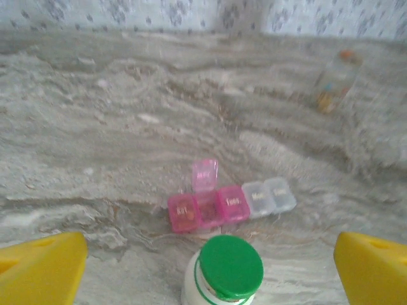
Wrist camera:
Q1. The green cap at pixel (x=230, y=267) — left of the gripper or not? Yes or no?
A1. No

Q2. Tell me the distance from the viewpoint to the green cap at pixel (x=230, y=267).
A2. 14.6cm

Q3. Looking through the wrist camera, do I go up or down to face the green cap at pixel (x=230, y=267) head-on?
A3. Down

